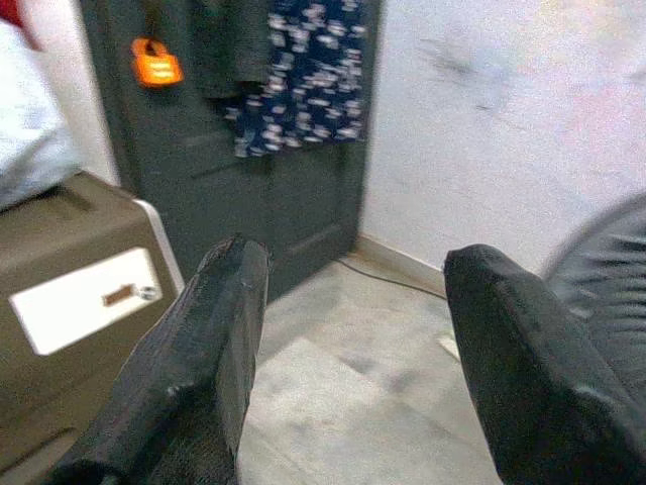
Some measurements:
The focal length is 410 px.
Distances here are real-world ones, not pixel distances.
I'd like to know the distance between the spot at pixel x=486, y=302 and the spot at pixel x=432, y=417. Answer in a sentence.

A string stretched from the spot at pixel x=486, y=302 to the spot at pixel x=432, y=417 would measure 986 millimeters.

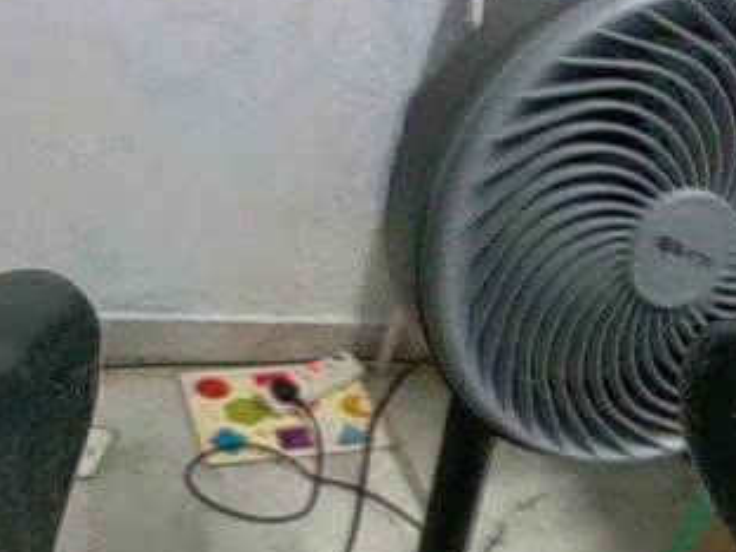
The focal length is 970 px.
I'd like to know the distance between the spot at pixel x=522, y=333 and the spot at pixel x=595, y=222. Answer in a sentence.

A string stretched from the spot at pixel x=522, y=333 to the spot at pixel x=595, y=222 would measure 66 millimeters.

